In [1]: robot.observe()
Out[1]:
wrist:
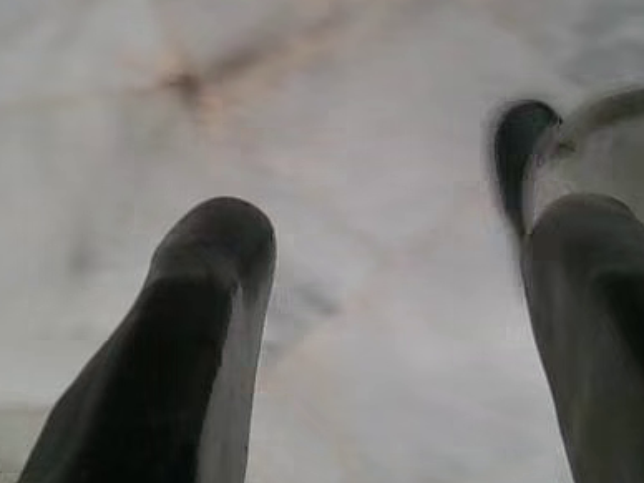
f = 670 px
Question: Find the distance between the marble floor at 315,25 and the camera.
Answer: 58.2 cm

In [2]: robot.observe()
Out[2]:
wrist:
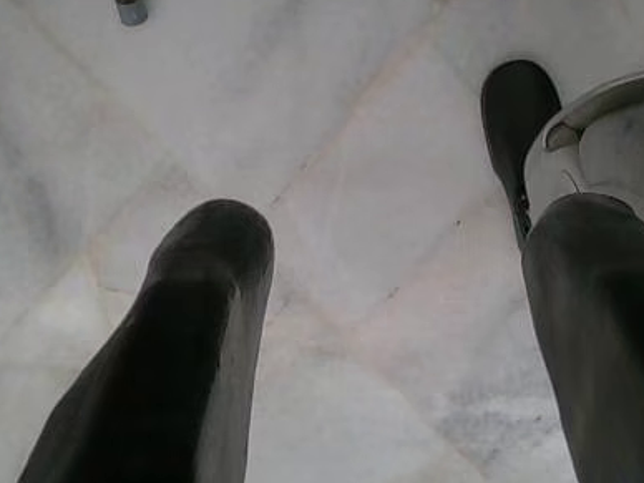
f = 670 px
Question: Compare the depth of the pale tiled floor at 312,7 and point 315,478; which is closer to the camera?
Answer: the pale tiled floor at 312,7

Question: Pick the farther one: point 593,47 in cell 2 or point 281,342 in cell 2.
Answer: point 281,342 in cell 2

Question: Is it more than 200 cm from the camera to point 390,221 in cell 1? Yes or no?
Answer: no

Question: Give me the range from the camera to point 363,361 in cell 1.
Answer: 65.2 cm

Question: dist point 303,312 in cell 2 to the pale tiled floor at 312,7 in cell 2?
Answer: 29.5 cm

